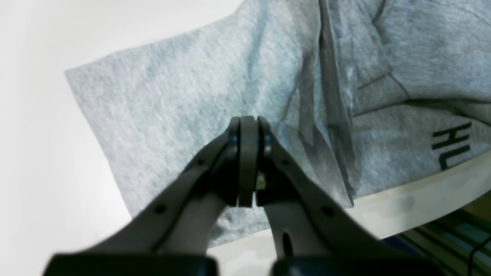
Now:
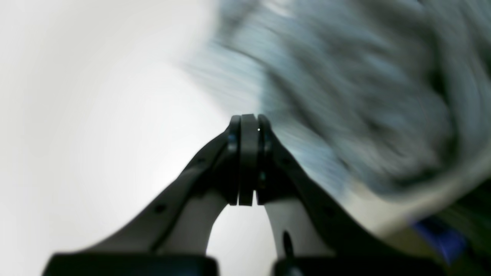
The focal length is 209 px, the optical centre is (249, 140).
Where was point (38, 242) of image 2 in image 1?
[28, 165]
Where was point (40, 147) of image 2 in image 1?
[77, 55]
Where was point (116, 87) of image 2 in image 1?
[193, 21]
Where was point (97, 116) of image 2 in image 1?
[160, 45]
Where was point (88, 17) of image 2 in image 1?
out of view
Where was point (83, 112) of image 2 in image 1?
[145, 35]
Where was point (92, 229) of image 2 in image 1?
[106, 165]
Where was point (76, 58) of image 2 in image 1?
out of view
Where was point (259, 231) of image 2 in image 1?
hidden
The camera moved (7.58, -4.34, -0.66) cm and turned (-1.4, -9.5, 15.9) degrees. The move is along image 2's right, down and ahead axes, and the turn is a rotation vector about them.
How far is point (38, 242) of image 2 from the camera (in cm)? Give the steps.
Same point in image 1: (28, 165)
Lens distortion: too large to triangulate
Depth by eye ~ 22.0 cm
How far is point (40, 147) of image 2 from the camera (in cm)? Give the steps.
Same point in image 1: (77, 55)
Lens distortion: small
Without the rotation = (77, 55) rotated by (1.4, 9.5, -15.9) degrees = (113, 100)
Parallax in x = 113 - 40 = 73 px
Pixels from centre = 113 - 249 = -136 px
Depth = (focal length * move right - pixels from centre * move ahead) / parallax = (209 * 7.58 - (-136) * (-0.66)) / 73 = (1584.22 - 89.76) / 73 = 1494.46 / 73 = 20.5 cm
